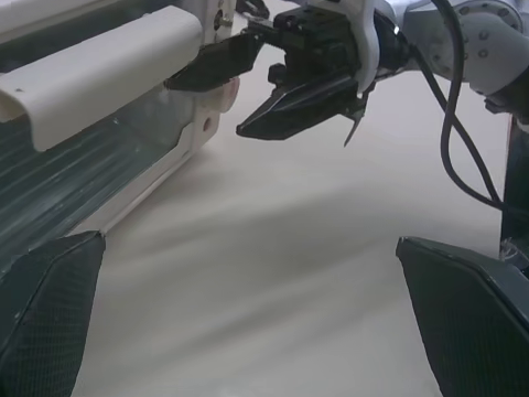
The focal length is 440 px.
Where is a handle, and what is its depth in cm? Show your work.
Position in the image: (95, 75)
Opposite edges: (85, 40), (114, 111)
Size in the image = √((114 - 85)² + (111 - 40)²) = 77 px
Actual size ≈ 3.2 cm
Depth = focal length · actual size / size in the image = 440 · 3.2 / 77 = 18.3 cm
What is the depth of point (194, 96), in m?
0.34
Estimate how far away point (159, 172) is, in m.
0.34
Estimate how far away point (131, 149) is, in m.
0.34
